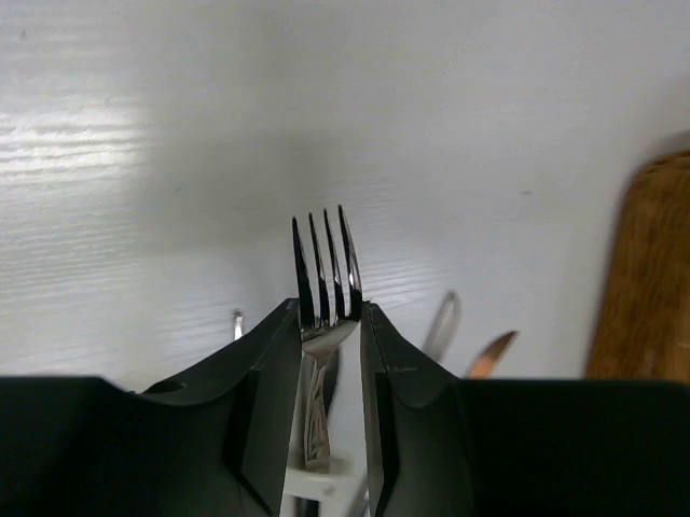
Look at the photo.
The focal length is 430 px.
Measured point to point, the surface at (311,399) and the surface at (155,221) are 4 inches apart.
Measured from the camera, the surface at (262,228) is 7 inches away.
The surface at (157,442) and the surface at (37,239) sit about 5 inches from each other.
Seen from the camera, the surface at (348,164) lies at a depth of 7 inches.
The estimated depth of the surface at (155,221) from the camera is 6 inches.
